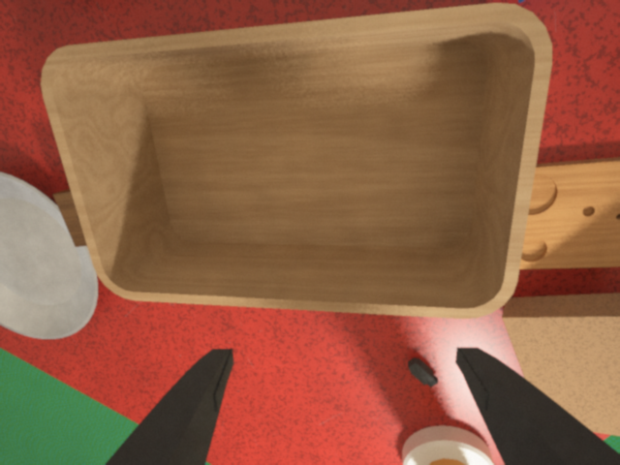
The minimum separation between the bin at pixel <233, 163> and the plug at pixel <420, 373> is 10.9 cm.
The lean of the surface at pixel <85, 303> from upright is 58 degrees.
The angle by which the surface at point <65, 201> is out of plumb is 90 degrees.
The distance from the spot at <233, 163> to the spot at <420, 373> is 25.4 cm.
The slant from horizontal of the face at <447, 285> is 90 degrees.
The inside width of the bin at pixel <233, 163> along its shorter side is 15.0 cm.
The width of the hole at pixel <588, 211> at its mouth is 0.8 cm.
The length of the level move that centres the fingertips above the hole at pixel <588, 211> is 15.9 cm.
